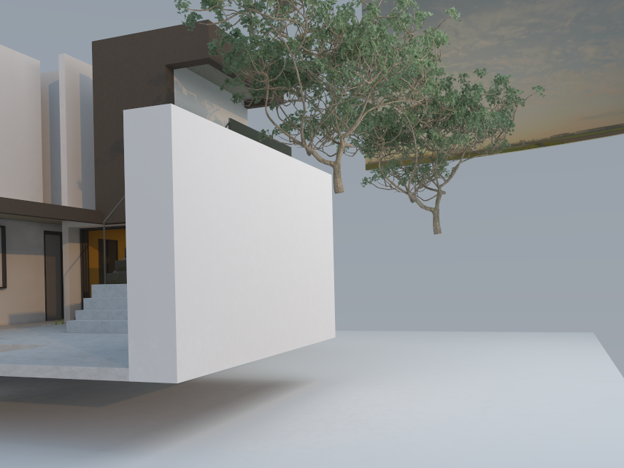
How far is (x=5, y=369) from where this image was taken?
6.00 meters

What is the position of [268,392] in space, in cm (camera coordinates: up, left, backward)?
(-210, 58, -844)

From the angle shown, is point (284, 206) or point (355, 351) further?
point (355, 351)

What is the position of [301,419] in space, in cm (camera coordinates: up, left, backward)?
(-197, 12, -675)

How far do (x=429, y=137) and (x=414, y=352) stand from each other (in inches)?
295

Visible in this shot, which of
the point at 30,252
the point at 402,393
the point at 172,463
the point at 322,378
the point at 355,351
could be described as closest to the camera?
the point at 172,463

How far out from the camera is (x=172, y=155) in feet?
18.0

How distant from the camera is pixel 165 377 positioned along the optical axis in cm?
539

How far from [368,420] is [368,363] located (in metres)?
4.54

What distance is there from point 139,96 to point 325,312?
6.70 m

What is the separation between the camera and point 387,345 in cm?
1399

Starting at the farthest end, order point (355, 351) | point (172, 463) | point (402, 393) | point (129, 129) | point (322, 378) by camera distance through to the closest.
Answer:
point (355, 351), point (322, 378), point (402, 393), point (129, 129), point (172, 463)

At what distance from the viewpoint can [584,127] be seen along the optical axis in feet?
65.0

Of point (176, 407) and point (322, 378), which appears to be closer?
point (176, 407)

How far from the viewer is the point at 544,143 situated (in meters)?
20.6

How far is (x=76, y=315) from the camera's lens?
1002cm

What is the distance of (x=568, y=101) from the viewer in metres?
20.2

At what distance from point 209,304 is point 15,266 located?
30.4 ft

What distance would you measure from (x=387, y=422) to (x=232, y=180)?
292 centimetres

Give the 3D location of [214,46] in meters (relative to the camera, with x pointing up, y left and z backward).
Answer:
(3.34, 1.75, -11.75)

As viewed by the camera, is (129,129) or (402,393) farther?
(402,393)

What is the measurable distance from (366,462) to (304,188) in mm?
4122

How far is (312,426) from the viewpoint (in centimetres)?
640
